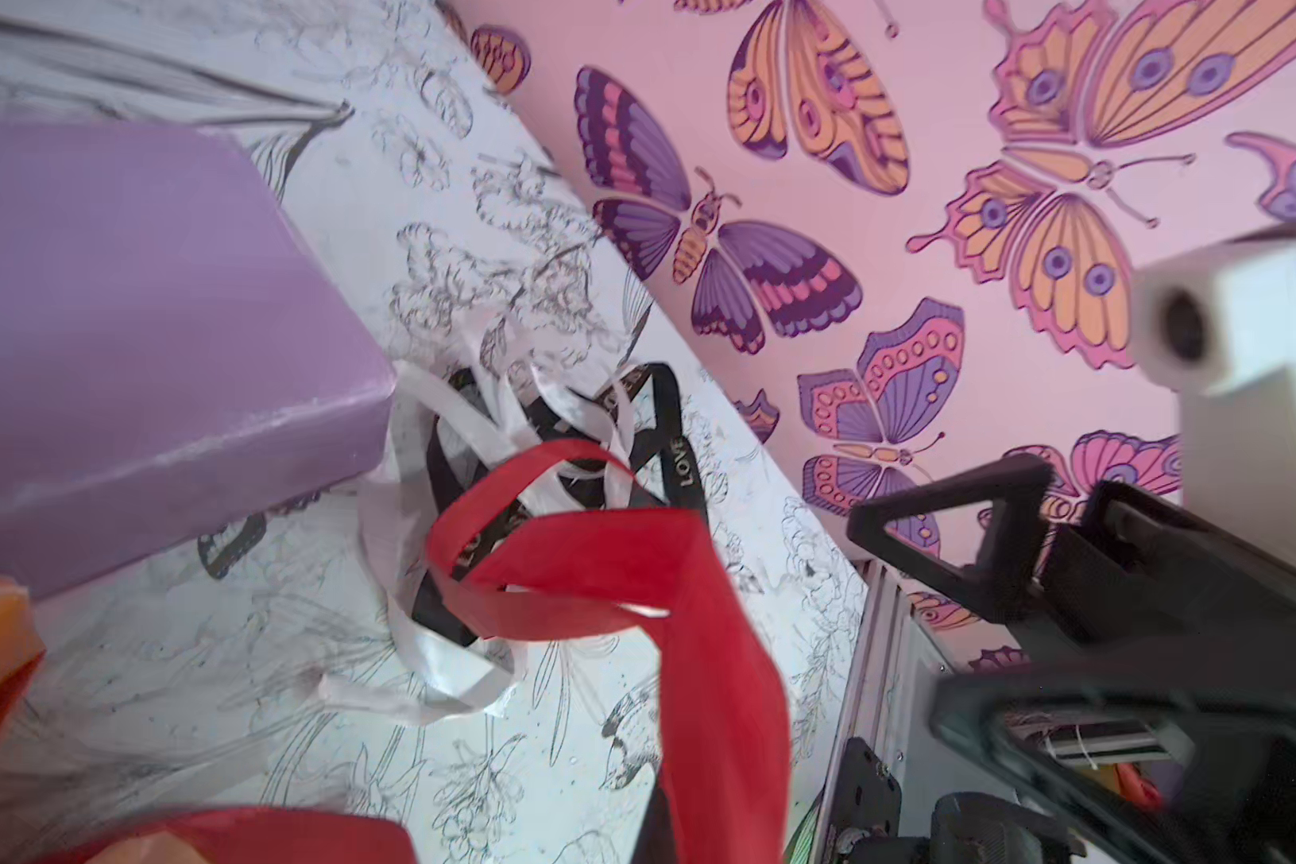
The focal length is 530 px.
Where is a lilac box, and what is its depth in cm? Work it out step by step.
Pixel: (177, 375)
Endpoints: (177, 127), (177, 542)
Size in pixels = 542 − 127 = 415 px
Physical size ≈ 15.5 cm
Distance from the camera = focal length × physical size / size in pixels = 530 × 15.5 / 415 = 19.8 cm
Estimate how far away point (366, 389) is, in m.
0.22
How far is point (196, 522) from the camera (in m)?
0.22
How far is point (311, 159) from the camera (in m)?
0.34
